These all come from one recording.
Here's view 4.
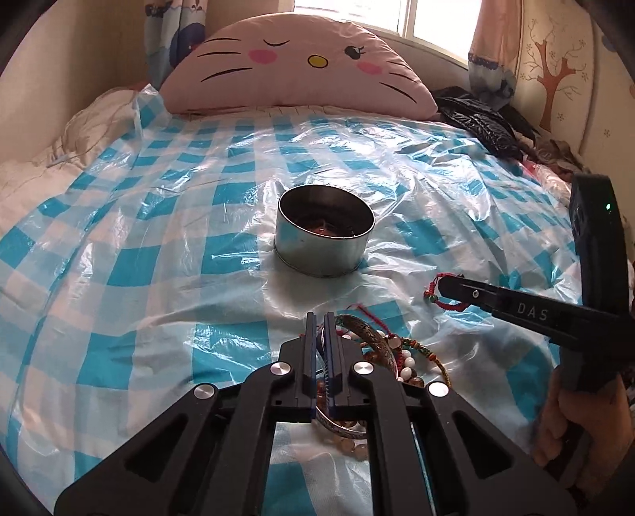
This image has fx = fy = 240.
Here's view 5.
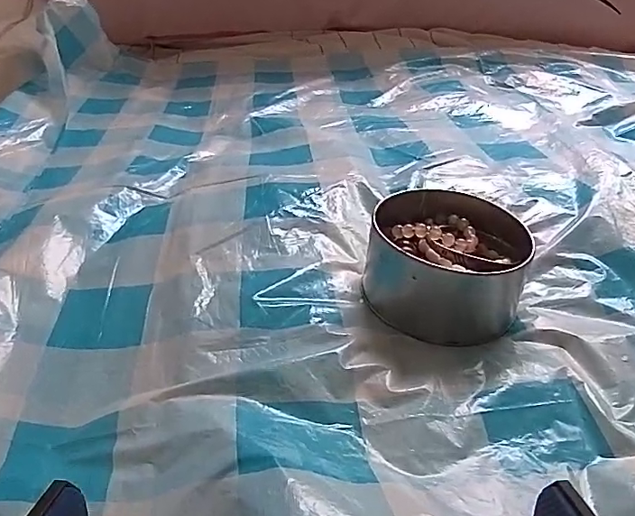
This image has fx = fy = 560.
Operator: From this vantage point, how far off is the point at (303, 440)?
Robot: 228mm, roughly.
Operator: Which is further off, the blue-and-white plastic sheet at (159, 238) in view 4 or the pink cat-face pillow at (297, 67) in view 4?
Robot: The pink cat-face pillow, it's more distant.
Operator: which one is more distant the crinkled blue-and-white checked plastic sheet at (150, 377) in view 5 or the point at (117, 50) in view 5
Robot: That would be the point at (117, 50) in view 5.
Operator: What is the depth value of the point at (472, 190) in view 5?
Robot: Looks like 433mm.
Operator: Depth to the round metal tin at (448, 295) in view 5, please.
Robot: Roughly 287mm from the viewpoint.
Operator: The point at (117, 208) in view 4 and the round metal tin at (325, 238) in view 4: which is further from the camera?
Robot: The more distant is the point at (117, 208) in view 4.
